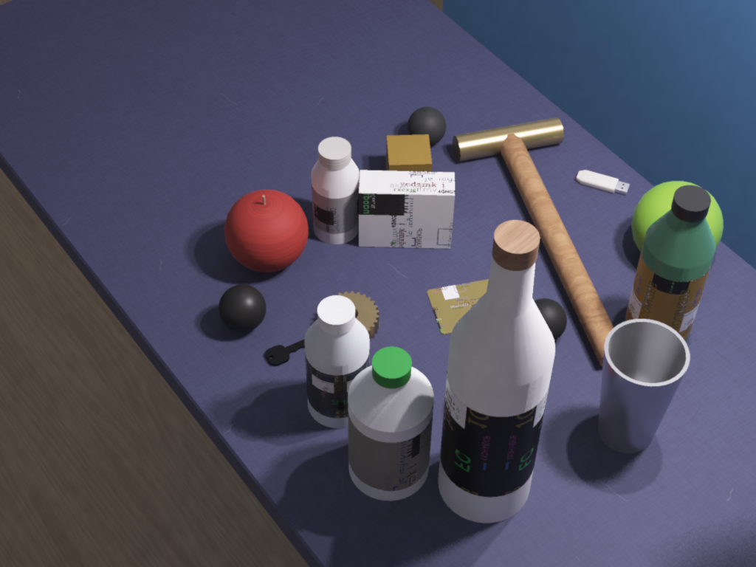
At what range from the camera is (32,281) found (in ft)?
7.767

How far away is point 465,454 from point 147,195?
0.474 m

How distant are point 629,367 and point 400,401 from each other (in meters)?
0.219

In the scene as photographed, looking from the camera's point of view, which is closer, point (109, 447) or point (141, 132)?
point (141, 132)

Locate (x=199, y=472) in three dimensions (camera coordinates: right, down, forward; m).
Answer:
(-0.287, 0.305, 2.108)

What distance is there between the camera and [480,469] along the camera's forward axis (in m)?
1.000

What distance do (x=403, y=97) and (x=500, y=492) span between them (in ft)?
1.713

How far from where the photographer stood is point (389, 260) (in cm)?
124.3

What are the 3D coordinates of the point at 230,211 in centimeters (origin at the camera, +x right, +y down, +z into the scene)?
(-13.6, -6.6, 120.3)

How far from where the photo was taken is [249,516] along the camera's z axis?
6.747 ft

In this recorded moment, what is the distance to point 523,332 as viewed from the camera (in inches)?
35.47

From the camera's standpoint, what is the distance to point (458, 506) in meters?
1.054

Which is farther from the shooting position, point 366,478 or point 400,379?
point 366,478

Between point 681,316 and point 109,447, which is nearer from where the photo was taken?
point 681,316

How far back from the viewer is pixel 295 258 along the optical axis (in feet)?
3.964

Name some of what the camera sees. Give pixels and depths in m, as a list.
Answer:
- key (282, 353): 1.166 m

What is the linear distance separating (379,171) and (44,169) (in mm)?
352

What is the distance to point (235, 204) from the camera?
120.5cm
